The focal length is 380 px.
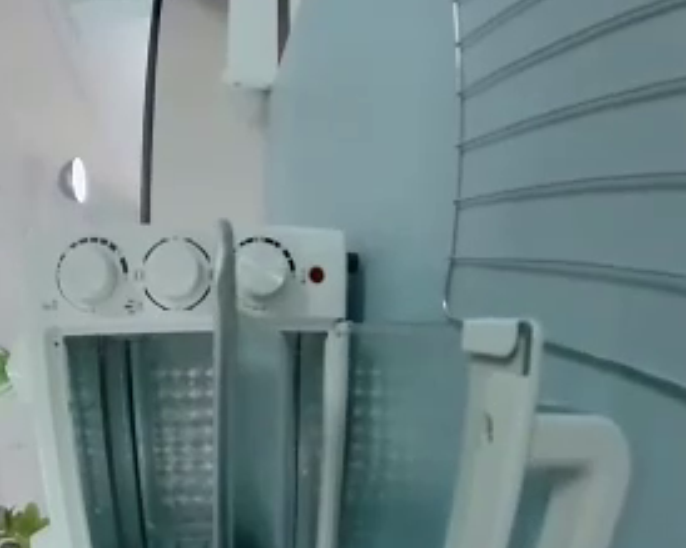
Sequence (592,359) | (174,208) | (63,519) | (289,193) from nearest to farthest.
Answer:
(592,359), (63,519), (289,193), (174,208)

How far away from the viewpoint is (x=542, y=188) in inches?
6.65

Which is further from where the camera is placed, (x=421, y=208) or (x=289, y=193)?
(x=289, y=193)

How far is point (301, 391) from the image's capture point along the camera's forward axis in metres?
0.32

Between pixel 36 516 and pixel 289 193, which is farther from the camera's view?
pixel 289 193

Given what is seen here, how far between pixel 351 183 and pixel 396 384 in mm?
201

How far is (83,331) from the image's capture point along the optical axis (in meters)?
0.24

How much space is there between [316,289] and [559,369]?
0.618 ft

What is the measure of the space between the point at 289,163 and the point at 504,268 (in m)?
0.50

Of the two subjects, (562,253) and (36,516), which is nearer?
(562,253)

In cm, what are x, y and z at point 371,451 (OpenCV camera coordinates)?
(2.7, 13.6, 27.8)

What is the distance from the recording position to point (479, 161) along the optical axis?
0.21 m

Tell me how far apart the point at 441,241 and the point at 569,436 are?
14.4cm

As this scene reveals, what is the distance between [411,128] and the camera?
0.912ft

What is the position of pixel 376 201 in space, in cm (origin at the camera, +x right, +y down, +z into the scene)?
(2.8, -5.9, 32.7)

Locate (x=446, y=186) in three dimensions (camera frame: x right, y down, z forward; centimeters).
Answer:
(6.1, -5.2, 23.6)

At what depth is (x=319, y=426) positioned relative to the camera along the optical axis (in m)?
0.31

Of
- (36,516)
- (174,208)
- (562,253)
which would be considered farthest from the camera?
(174,208)

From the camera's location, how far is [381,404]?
0.28 metres

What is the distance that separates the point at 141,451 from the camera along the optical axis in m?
0.43

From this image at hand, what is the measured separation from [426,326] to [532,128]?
0.12 metres

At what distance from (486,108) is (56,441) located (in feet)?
1.15

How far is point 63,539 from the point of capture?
7.71 inches
